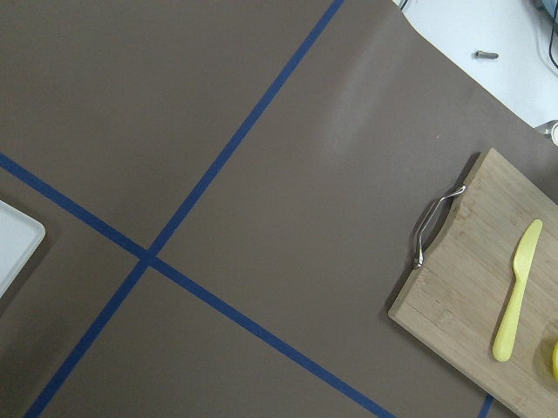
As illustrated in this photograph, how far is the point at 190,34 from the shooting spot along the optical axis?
0.418m

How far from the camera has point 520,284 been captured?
0.463 m

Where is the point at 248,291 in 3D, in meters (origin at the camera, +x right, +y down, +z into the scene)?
(-0.030, 0.079, 0.400)

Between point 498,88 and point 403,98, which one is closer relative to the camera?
point 403,98

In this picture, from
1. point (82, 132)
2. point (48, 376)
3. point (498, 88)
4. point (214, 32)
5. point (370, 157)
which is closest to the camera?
point (48, 376)

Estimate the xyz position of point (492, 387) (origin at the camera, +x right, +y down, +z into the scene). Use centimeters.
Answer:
(23.3, 19.3, 44.2)

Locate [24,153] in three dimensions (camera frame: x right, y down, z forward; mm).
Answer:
(-228, -52, 363)

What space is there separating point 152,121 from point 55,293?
181 mm

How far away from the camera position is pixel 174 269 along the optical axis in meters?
0.384

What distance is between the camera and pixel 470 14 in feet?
2.153

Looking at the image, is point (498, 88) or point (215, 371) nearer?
point (215, 371)

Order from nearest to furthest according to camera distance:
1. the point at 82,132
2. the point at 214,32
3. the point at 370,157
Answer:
the point at 82,132
the point at 214,32
the point at 370,157

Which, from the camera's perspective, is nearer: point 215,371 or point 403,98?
point 215,371

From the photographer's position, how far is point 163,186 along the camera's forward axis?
39.1cm

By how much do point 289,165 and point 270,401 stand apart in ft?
0.775

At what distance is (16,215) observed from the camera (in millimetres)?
354

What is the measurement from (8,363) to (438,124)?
500 millimetres

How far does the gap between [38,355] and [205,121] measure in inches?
10.23

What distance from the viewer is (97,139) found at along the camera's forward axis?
381 millimetres

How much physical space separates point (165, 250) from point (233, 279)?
0.071 metres

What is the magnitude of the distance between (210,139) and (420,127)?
24.7cm

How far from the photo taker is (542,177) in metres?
0.517

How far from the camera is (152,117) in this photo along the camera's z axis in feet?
1.302
